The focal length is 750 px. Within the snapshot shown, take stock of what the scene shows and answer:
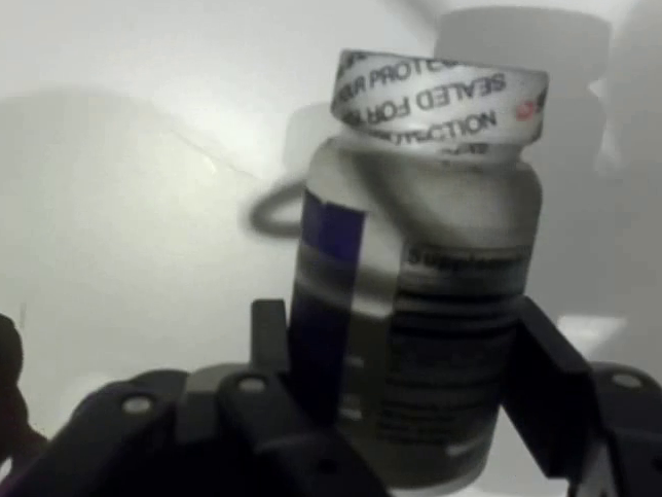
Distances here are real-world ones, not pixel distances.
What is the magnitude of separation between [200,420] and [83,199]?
0.434 ft

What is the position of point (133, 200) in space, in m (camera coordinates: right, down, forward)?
(-0.062, -0.015, 0.231)

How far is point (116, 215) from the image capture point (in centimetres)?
23.3

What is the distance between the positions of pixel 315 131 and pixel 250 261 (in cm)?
4.5

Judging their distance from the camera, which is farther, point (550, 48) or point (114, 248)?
point (114, 248)

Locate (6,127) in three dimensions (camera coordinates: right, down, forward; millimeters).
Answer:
(-103, -38, 230)

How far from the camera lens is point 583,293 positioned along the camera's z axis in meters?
0.221

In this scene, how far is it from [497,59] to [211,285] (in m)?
0.106

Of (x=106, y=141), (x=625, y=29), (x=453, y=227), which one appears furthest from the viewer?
(x=106, y=141)

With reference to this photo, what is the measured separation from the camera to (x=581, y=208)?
216 mm

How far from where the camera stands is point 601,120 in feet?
0.688

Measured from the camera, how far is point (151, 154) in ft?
0.743

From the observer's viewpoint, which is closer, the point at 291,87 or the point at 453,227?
the point at 453,227

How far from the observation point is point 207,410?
0.125 m

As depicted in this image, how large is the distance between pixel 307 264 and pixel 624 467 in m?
0.063

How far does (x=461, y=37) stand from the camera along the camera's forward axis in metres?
0.209

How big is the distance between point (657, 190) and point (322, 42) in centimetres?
9.9

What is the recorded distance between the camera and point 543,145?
0.698 ft

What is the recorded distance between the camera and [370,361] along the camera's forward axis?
0.136 m

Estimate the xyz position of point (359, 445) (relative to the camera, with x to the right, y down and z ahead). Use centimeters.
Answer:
(0.5, 3.6, 13.9)

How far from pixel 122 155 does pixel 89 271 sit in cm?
4.0

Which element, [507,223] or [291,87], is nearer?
[507,223]

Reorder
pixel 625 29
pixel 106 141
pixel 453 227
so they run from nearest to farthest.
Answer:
pixel 453 227 < pixel 625 29 < pixel 106 141
